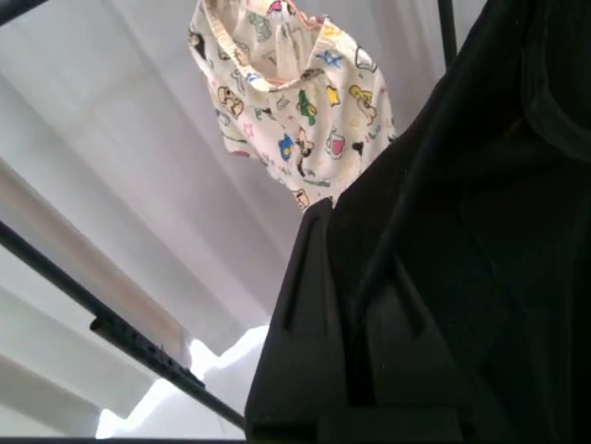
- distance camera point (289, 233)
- About 1226 millimetres.
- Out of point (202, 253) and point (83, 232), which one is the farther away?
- Point (202, 253) lies farther out.
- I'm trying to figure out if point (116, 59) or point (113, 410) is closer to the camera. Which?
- It looks like point (116, 59) is nearer.
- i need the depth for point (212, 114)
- The depth is 950 millimetres.
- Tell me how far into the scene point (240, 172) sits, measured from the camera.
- The depth is 1070 millimetres.
